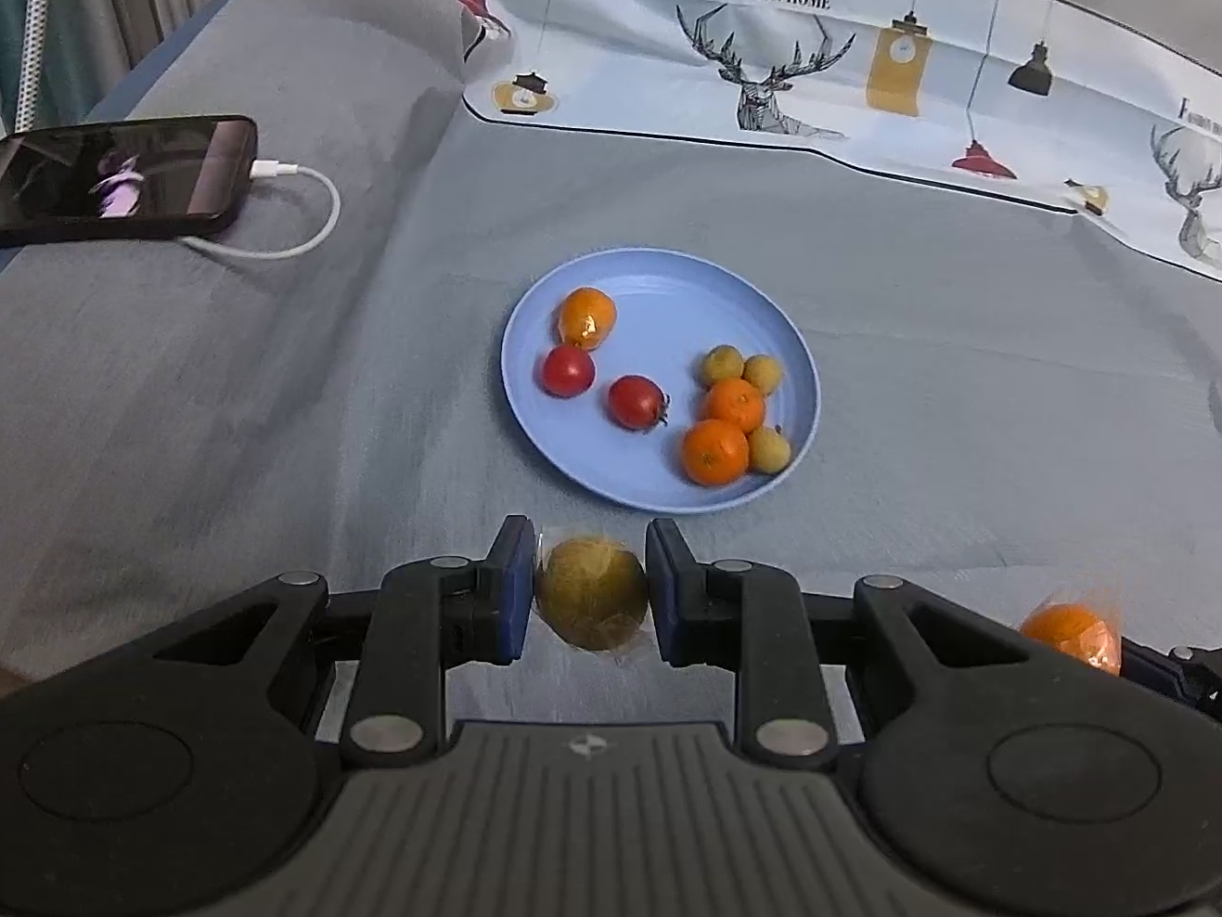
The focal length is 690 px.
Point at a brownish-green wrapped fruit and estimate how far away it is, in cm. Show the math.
Position in the image: (593, 593)
Endpoints: (591, 535), (591, 651)
Apparent size = 651 - 535 = 116 px
Actual size ≈ 2.2 cm
Depth = focal length × actual size / apparent size = 690 × 2.2 / 116 = 13.1 cm
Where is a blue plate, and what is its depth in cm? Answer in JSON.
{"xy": [670, 294], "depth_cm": 46.3}
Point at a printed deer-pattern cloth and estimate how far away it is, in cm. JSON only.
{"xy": [846, 53], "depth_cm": 63.0}
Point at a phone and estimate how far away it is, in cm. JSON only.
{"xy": [109, 180], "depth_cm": 25.0}
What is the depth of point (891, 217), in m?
0.558
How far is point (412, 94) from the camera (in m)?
0.422
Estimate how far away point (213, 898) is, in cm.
3.4
